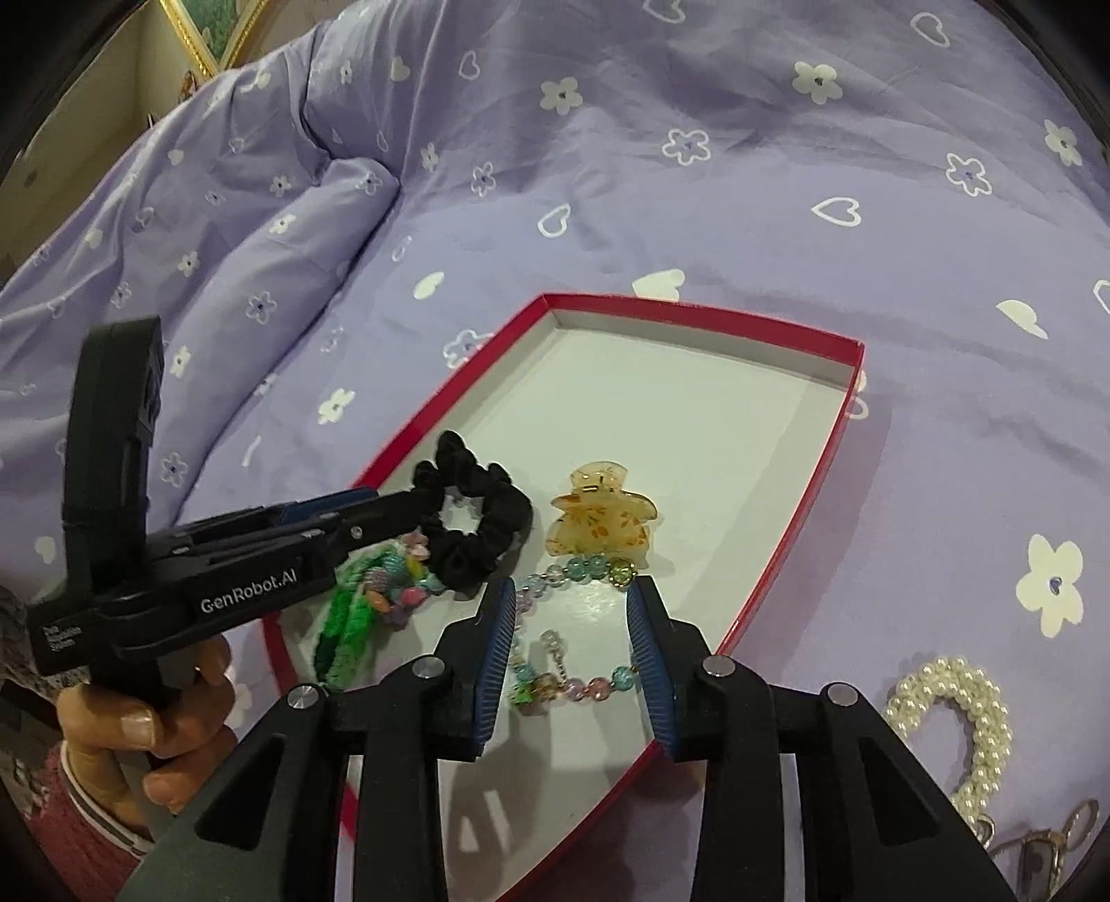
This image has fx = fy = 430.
From the camera's viewpoint, the closer of the shallow red-rimmed box and the purple bedspread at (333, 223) is the shallow red-rimmed box.
The soft black fabric scrunchie sits 18.2 centimetres from the camera.
In reality, the soft black fabric scrunchie is 5.2 centimetres wide.
distance from the purple bedspread at (333, 223) to the shallow red-rimmed box at (722, 411) is roughly 60.0 centimetres
